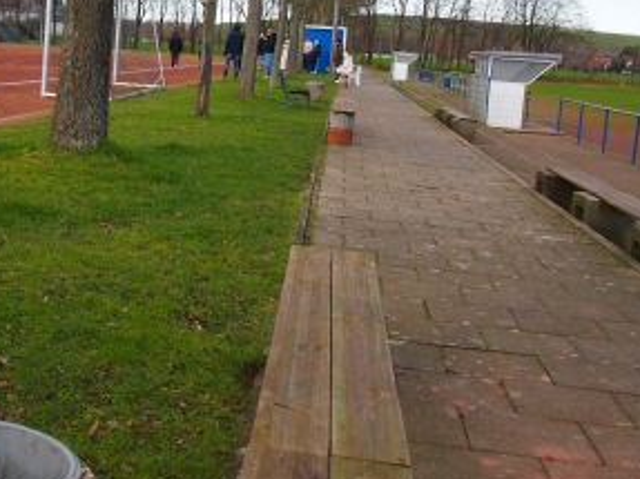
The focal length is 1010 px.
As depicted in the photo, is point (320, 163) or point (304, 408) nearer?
point (304, 408)

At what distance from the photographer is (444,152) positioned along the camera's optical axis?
16387 millimetres

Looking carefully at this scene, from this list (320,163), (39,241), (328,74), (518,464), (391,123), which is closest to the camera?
(518,464)

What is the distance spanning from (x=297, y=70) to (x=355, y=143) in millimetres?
29731

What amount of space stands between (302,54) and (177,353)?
142 feet

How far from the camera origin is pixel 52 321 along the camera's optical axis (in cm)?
507

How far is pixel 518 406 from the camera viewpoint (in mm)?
4682

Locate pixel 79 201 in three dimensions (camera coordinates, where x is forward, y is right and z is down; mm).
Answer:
(7964, -1918, -303)

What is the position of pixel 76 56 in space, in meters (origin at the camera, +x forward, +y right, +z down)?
(9.33, -2.29, -1.72)

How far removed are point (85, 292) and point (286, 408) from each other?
2841 millimetres

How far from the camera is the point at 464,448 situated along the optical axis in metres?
4.15

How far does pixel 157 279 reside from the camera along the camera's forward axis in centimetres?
611

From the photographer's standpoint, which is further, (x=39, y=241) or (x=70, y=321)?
(x=39, y=241)

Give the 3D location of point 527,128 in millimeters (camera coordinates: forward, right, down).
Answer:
(24858, 5086, -2751)

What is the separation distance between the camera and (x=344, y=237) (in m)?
8.39

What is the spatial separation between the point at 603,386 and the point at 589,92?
5961 cm

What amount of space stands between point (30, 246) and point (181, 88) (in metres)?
23.4

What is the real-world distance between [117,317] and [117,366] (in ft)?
2.27

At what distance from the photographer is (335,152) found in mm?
14880

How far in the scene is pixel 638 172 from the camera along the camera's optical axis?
16902 mm

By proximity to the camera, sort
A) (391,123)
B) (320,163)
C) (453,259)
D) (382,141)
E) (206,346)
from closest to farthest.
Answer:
(206,346)
(453,259)
(320,163)
(382,141)
(391,123)

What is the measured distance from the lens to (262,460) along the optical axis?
2722 mm
